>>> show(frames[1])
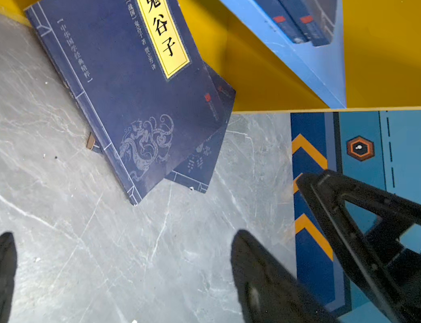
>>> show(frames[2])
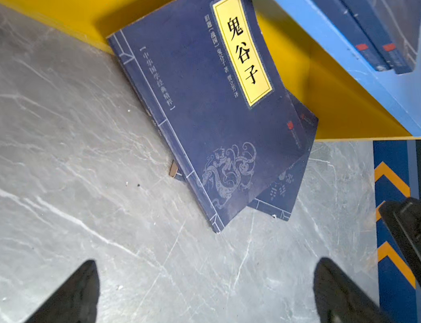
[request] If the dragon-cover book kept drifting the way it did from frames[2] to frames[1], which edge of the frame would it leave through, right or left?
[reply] left
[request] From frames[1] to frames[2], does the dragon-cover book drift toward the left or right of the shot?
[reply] right
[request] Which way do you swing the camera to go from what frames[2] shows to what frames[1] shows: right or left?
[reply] right
